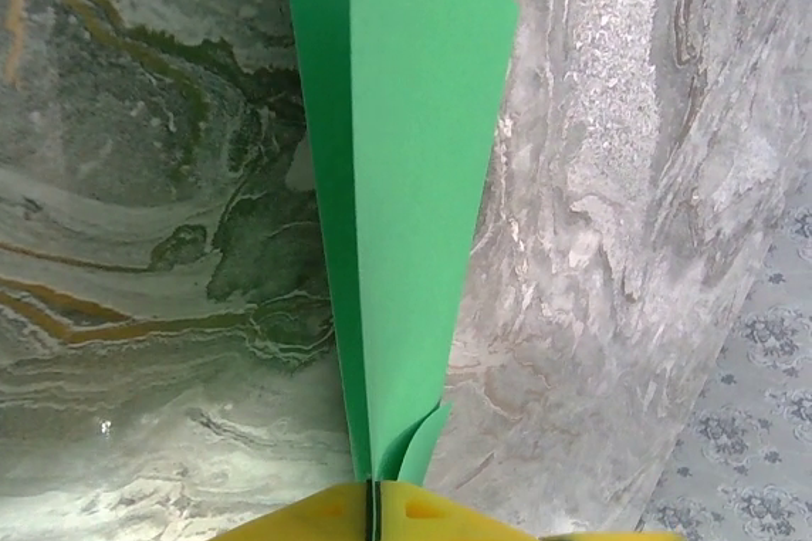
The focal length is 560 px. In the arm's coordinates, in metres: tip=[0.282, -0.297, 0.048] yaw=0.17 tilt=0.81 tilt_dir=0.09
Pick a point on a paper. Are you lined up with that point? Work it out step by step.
Paper: pixel (406, 41)
Going straight down, the gripper lands at: (251, 420)
Gap right in the picture ≈ 0.036 m
Gap up in the picture ≈ 0.069 m
Picture right, in the arm's axes = (cos(yaw), sin(yaw)) = (cos(0.17), sin(0.17)) = (0.986, 0.169)
Picture up, in the arm's axes = (-sin(yaw), cos(yaw)) = (-0.169, 0.986)
Move = gap right × picture right + gap up × picture up = 0.036 × (0.986, 0.169) + 0.069 × (-0.169, 0.986) = (0.024, 0.074) m
Goal = tip + move = (0.282, -0.297) + (0.024, 0.074) = (0.306, -0.223) m
Distance to move = √(0.024² + 0.074²) = 0.078 m
Lined up (within 0.02 m)? 0.078 ≥ 0.02, so no
